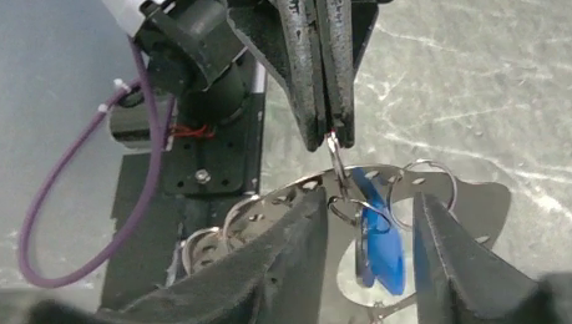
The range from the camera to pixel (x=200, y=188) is 505 mm.
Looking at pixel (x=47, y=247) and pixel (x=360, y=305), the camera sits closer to pixel (x=360, y=305).
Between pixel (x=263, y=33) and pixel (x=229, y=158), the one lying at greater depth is pixel (x=229, y=158).
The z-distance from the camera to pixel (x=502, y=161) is 483 mm.
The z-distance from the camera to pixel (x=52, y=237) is 511 mm.
